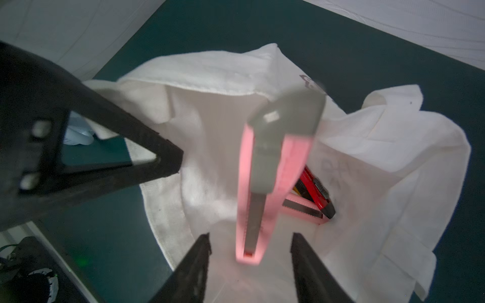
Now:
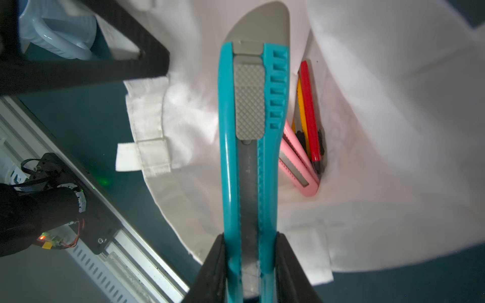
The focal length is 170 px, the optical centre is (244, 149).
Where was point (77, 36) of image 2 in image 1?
[83, 127]
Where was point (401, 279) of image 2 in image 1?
out of view
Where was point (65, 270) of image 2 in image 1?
out of view
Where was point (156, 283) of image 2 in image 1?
out of view
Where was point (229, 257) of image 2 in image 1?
moved
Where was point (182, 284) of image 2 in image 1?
out of view
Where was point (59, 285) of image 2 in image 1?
out of view
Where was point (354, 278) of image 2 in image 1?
out of view
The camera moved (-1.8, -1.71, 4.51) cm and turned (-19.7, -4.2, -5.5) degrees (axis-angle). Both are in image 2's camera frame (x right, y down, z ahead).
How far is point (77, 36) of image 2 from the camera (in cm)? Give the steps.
Same point in image 1: (83, 127)
Lens distortion: small, but non-square pixels can throw off triangulation
Depth: about 28.2 cm
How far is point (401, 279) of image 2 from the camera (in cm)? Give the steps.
Same point in image 1: out of view, so can't triangulate
Depth: about 25.2 cm
